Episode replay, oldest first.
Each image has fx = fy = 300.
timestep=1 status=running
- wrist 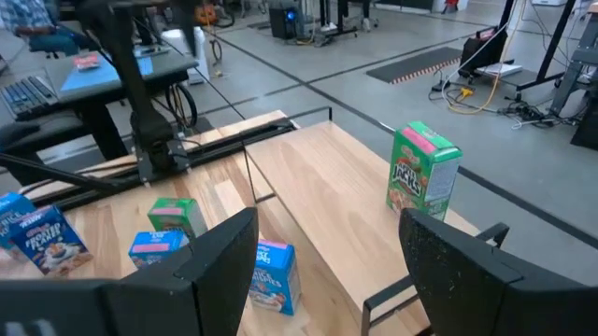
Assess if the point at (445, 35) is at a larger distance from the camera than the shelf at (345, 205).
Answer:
yes
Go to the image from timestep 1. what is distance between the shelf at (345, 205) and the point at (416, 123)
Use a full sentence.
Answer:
From the shelf at (345, 205) to the point at (416, 123) it is 15.3 cm.
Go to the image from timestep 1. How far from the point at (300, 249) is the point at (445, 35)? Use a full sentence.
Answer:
The point at (445, 35) and the point at (300, 249) sit about 501.9 cm from each other.
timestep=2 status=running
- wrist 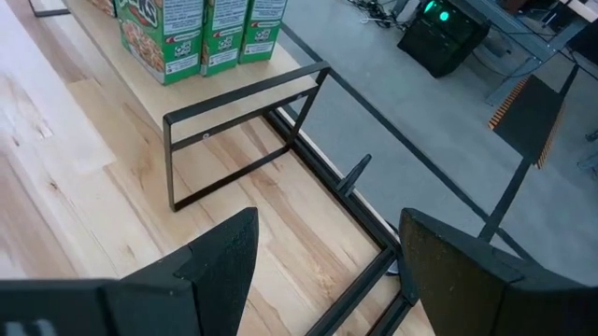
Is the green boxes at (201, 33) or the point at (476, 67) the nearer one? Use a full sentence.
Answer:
In the depth comparison of the green boxes at (201, 33) and the point at (476, 67), the closer one is the green boxes at (201, 33).
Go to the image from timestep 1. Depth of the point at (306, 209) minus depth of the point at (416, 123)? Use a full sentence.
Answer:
From the camera, the point at (306, 209) is more distant than the point at (416, 123) by 7.5 cm.
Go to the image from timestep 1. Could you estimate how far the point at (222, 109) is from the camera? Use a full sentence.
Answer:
Along the camera's viewing axis, the point at (222, 109) is 312.4 cm out.
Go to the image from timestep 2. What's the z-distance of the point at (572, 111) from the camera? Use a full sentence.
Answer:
The distance from the camera to the point at (572, 111) is 300.6 cm.
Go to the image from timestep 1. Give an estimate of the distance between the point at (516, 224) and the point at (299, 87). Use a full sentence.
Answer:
The point at (516, 224) and the point at (299, 87) are 249.1 cm apart.
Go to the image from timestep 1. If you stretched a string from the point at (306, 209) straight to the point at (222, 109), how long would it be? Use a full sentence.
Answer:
In the real scene, the point at (306, 209) and the point at (222, 109) are separated by 288.5 cm, point to point.
